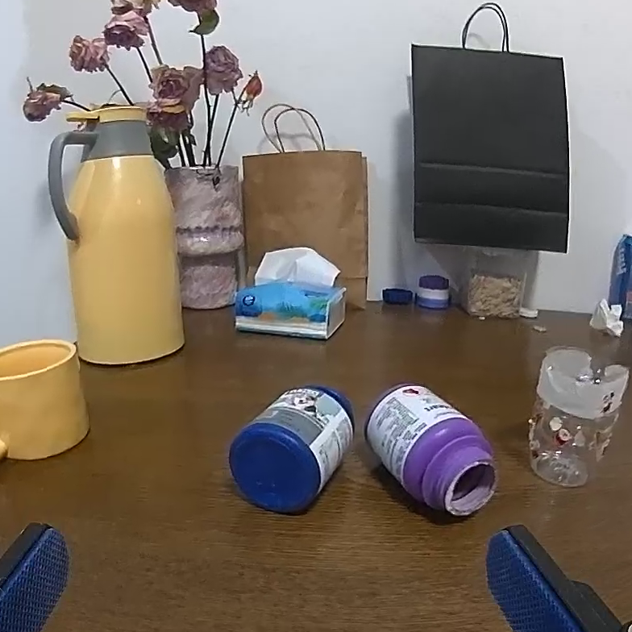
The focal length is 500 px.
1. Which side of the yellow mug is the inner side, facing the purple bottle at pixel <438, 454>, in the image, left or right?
Right.
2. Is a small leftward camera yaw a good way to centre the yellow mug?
Yes.
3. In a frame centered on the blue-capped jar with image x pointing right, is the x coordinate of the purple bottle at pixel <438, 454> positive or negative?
Positive.
